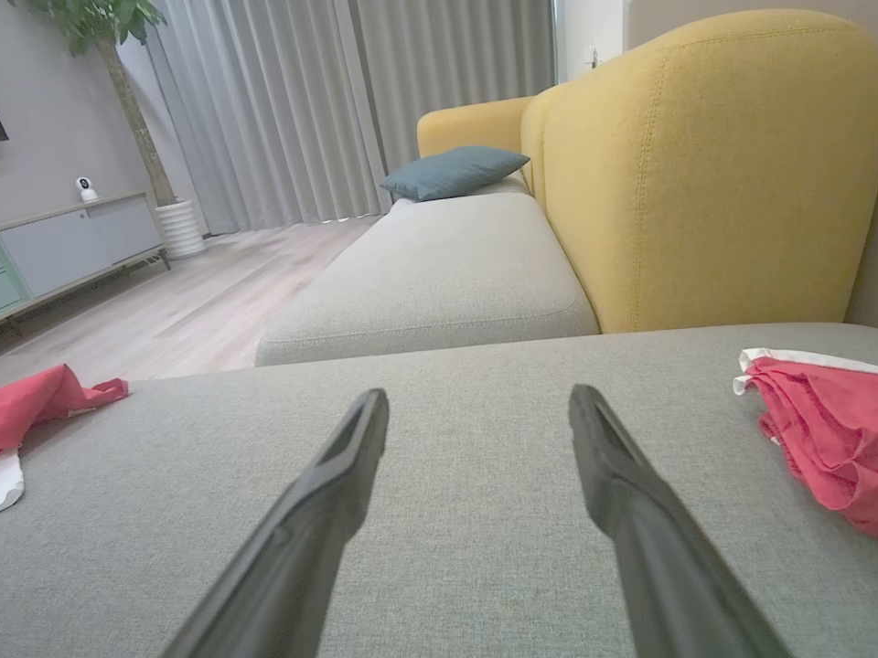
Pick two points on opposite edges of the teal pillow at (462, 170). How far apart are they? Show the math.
True span ≈ 52.6 cm
Edge pixels: (391, 192), (518, 153)
Apparent span = √((518 - 391)² + (192 - 153)²) = 133 px
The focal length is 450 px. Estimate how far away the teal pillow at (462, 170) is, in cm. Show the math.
Distance = focal length × true span / apparent span = 450 × 52.6 / 133 = 178.0 cm
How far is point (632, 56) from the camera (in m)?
0.608
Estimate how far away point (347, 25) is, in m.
3.116
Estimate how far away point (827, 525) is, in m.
0.246
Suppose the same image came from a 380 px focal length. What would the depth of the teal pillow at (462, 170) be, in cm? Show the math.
Distance = focal length × true span / apparent span = 380 × 52.6 / 133 = 150.3 cm
